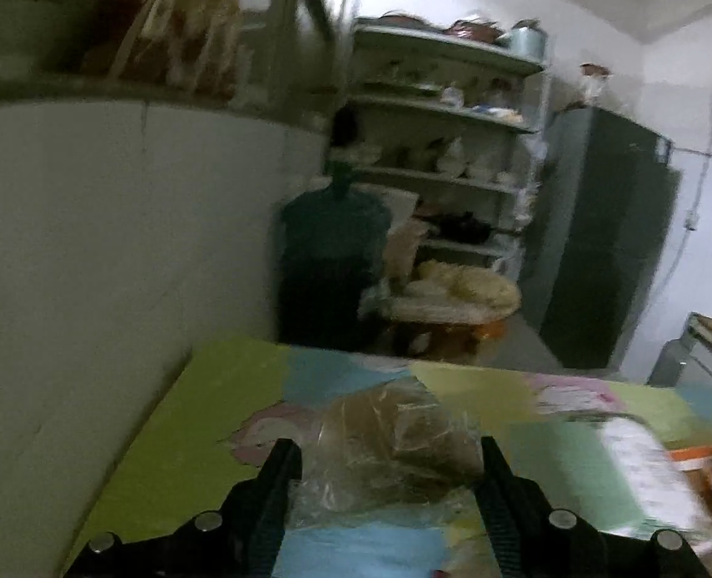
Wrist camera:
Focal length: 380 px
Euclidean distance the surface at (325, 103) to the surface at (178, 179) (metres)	1.58
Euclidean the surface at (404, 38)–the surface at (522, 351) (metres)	1.60
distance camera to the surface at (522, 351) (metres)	1.05
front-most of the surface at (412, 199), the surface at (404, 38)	surface at (412, 199)
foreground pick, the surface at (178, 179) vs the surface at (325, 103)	surface at (178, 179)
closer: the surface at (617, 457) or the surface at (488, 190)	surface at (617, 457)
